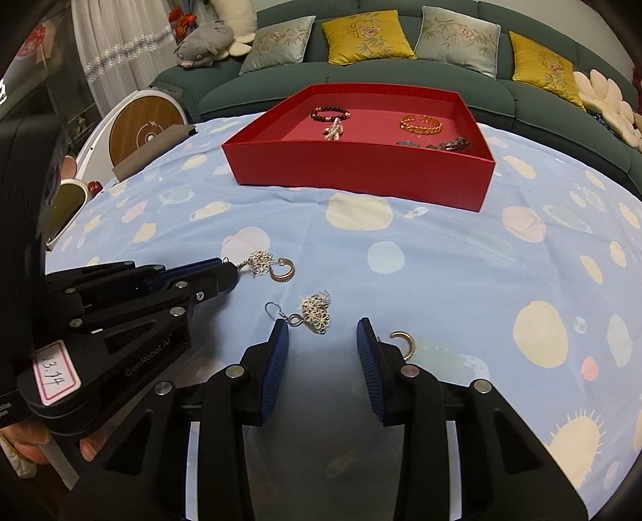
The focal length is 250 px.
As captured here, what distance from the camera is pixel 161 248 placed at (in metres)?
0.201

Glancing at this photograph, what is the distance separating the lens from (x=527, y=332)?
10.5 cm

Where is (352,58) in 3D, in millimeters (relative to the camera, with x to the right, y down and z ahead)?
(143, -930, 853)

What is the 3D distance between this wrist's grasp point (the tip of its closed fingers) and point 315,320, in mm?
9

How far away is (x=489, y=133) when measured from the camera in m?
0.263

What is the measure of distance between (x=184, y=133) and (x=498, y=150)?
1.876ft

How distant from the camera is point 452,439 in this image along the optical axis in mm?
83

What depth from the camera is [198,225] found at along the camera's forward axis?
21.2cm

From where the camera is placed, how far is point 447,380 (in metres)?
0.103

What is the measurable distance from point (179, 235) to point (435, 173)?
0.229 metres

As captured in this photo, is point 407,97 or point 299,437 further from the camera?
point 407,97

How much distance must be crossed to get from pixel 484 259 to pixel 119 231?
15.35 inches

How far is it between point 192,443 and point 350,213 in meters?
0.191

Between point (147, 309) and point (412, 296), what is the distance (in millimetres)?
140

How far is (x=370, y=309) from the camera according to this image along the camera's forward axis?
13.7 cm

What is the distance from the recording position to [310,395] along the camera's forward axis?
0.364ft

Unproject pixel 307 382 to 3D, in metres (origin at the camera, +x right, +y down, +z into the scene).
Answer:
(-0.007, 0.063, 0.115)

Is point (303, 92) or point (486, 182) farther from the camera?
point (303, 92)

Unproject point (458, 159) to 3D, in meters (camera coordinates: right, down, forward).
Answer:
(0.097, -0.071, 0.144)

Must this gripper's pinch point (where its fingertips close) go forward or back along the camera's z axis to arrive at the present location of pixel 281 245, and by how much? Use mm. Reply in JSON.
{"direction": "forward", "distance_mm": 49}

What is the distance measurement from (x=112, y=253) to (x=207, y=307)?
18.4 centimetres

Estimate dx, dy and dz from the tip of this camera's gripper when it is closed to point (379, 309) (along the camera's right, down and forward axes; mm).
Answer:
(32, -8, 6)

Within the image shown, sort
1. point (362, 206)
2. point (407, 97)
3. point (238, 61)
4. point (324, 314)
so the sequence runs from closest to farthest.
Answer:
point (324, 314)
point (362, 206)
point (407, 97)
point (238, 61)

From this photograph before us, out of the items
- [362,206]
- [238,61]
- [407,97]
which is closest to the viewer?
[362,206]

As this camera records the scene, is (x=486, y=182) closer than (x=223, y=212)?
Yes

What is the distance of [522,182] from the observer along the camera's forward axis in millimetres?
190

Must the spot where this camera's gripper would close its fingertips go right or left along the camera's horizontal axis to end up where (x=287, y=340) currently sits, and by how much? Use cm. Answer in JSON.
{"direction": "left", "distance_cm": 1.9}
